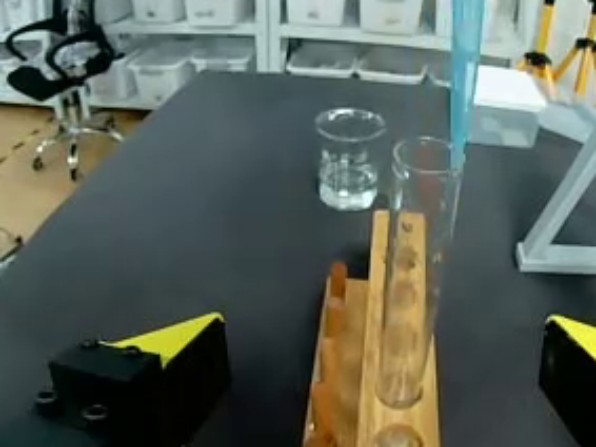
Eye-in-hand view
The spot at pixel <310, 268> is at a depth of 14.8 inches.
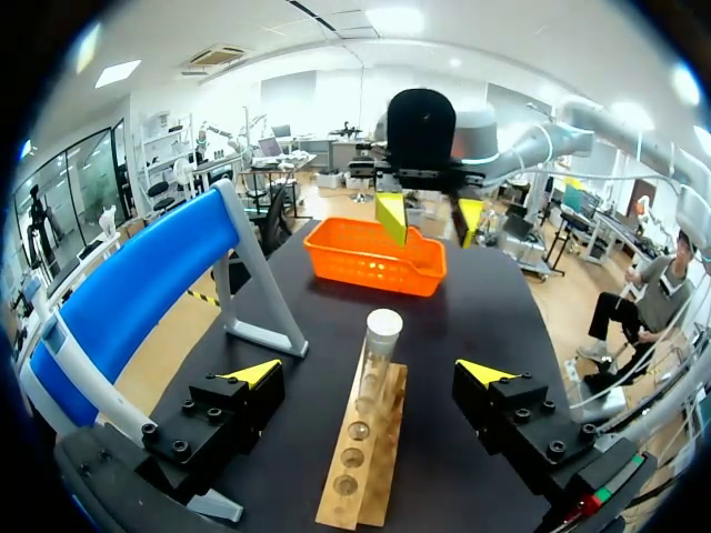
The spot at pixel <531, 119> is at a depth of 127.4 inches.
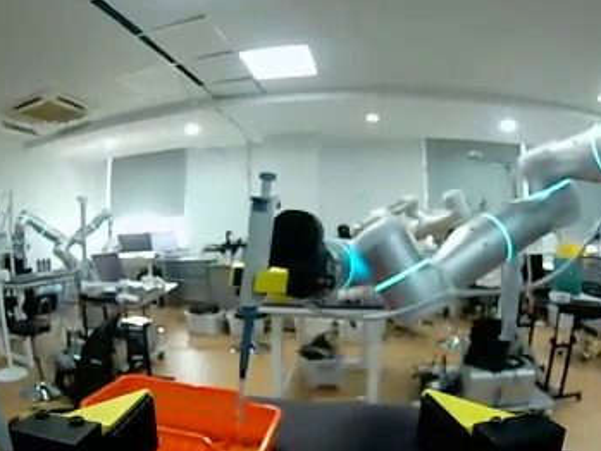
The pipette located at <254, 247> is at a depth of 15.0 inches.
